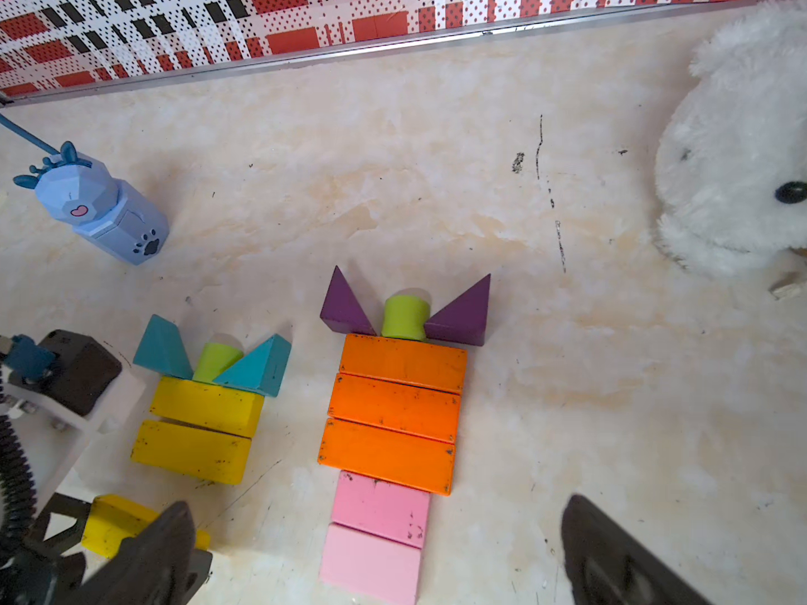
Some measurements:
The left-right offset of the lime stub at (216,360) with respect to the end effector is five inches left.
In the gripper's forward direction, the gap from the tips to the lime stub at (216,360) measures seven inches.
